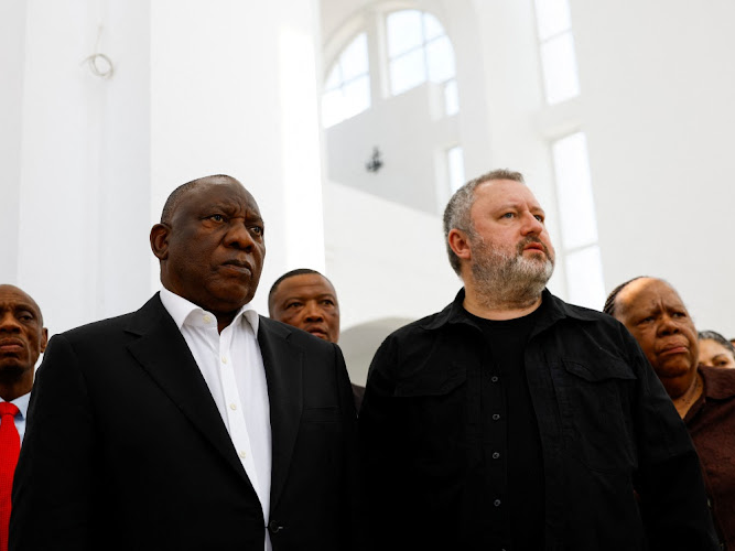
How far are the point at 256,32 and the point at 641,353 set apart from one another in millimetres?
4136

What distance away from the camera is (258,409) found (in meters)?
2.46

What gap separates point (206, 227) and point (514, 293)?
3.07 ft

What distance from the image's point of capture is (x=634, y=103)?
1118 cm

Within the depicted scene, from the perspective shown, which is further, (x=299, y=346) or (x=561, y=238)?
(x=561, y=238)

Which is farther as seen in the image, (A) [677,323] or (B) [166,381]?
(A) [677,323]

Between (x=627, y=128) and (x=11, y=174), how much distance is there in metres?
7.71

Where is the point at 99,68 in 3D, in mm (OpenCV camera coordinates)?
(-1660, -1280, 5896)

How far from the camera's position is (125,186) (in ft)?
18.4

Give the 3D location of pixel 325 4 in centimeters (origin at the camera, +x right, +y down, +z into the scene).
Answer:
(-64, -413, 1454)

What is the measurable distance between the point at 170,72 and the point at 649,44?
7.13 metres

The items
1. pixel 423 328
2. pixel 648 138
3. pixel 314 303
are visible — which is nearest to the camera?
pixel 423 328

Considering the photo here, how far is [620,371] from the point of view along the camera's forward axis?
105 inches

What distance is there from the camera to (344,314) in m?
9.97

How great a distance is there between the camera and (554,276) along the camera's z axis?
12.2 m

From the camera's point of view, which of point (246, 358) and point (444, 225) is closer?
point (246, 358)

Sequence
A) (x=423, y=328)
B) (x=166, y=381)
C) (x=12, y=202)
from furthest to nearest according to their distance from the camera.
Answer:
1. (x=12, y=202)
2. (x=423, y=328)
3. (x=166, y=381)

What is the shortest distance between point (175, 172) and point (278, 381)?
3.30 m

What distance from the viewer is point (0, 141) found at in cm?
567

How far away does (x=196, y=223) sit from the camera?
256 cm

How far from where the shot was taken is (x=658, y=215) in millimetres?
10740

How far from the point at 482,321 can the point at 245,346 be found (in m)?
0.74

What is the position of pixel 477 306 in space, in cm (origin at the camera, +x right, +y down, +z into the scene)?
(34, 10, 292)
